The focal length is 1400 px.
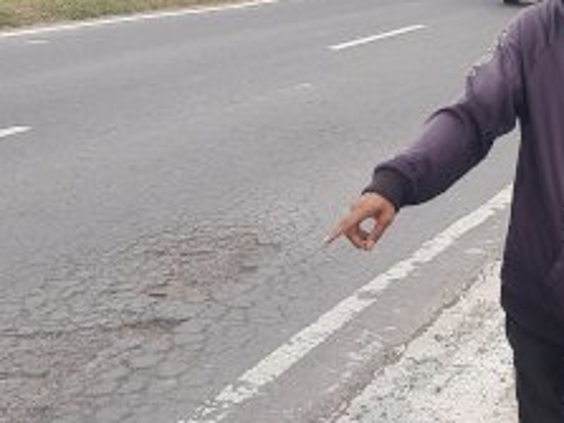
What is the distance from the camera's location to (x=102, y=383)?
4.74 metres

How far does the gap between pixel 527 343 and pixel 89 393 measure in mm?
2068

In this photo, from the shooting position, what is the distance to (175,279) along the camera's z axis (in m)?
5.90

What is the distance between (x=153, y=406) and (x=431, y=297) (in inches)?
60.2

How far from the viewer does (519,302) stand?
2.93 m

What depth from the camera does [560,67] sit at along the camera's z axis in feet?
9.13

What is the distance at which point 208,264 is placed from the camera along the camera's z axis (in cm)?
614

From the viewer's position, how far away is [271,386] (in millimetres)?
4655

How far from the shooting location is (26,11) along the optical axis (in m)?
17.0

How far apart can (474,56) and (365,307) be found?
8.79 meters

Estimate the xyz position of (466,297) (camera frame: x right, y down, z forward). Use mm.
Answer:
(742, 350, 5635)

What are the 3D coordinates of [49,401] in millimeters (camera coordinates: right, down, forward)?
(-715, 595, 4596)

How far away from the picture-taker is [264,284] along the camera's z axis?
5835 millimetres

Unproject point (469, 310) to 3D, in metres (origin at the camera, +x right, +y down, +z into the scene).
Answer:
(0.73, 0.39, 5.46)

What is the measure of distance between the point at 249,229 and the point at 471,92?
3.90m

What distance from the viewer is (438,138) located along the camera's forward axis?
286 cm
